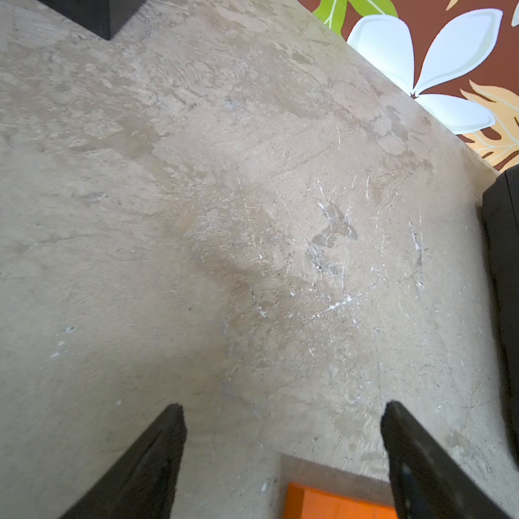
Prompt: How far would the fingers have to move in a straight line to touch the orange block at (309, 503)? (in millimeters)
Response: 53 millimeters

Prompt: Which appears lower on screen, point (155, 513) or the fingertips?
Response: point (155, 513)

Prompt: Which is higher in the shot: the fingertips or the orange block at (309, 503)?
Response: the fingertips

